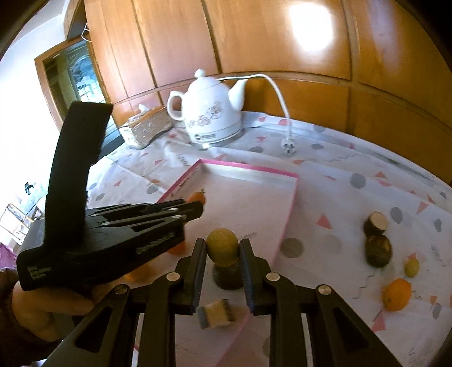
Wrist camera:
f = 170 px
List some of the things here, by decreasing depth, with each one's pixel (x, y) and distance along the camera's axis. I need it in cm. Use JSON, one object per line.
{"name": "tissue box", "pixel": [140, 130], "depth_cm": 49.4}
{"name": "white ceramic electric kettle", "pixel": [211, 115], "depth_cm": 35.4}
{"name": "white power plug", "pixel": [288, 145], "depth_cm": 32.3}
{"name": "white pink-rimmed tray", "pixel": [255, 203], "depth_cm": 25.1}
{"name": "brown cylindrical object", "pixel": [229, 277], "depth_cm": 15.9}

